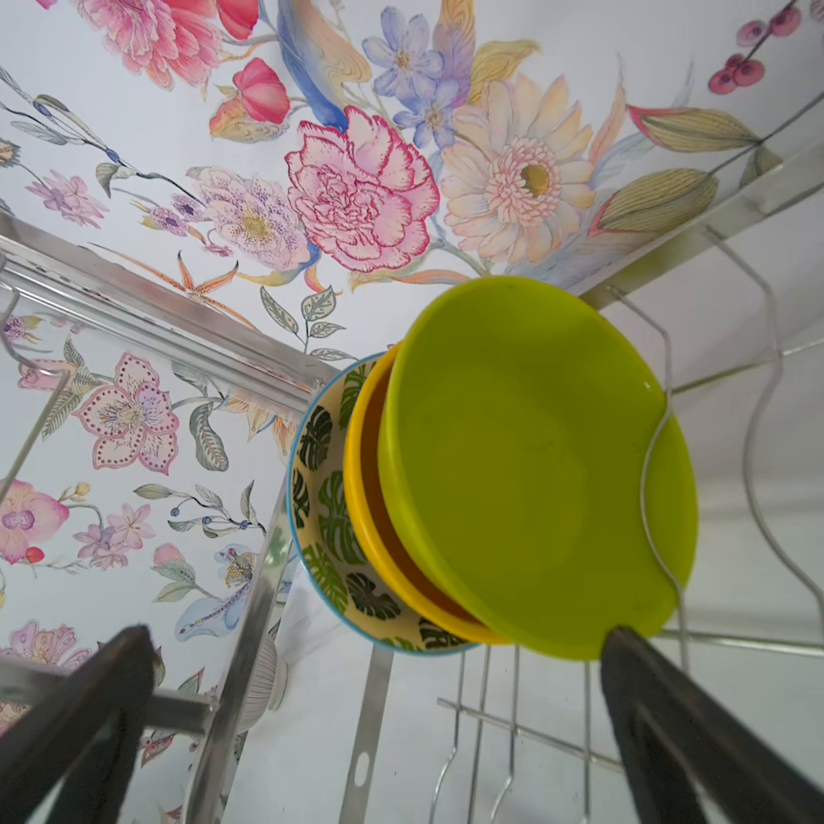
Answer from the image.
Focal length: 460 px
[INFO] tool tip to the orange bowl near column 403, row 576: 5 centimetres.
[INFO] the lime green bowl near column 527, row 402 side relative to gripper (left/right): Right.
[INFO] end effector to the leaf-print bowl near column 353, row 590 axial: 6 centimetres.
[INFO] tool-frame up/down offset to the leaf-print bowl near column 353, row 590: Down: 6 centimetres.
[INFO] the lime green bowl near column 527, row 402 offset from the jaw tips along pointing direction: 9 centimetres.
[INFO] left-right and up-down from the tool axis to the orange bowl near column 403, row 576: Right: 1 centimetre / down: 3 centimetres.
